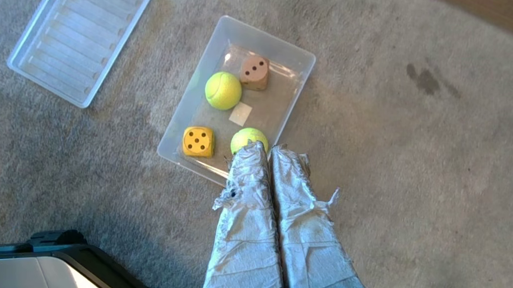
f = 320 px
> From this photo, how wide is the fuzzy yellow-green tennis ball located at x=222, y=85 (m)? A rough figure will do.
About 0.06 m across.
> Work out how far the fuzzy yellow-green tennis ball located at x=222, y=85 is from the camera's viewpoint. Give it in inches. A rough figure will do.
21 in or so.
